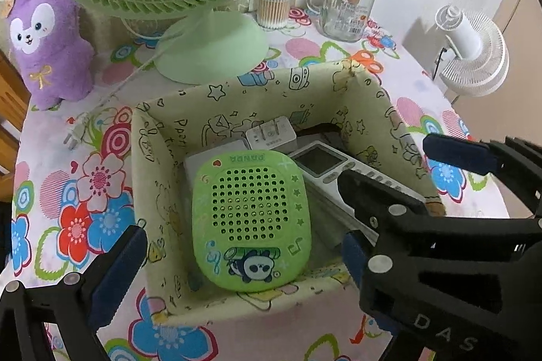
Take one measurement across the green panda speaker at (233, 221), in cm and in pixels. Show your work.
Real size ≈ 7.3 cm
Opposite edges: (191, 224), (310, 218)
Apparent size = √((310 - 191)² + (224 - 218)²) = 119 px
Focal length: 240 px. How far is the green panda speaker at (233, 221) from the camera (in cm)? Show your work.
Depth = focal length · real size / apparent size = 240 · 7.3 / 119 = 14.7 cm
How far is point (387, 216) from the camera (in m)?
0.08
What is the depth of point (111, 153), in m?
0.26
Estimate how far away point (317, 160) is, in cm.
19.2
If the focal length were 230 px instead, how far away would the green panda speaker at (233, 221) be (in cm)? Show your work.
Depth = focal length · real size / apparent size = 230 · 7.3 / 119 = 14.1 cm
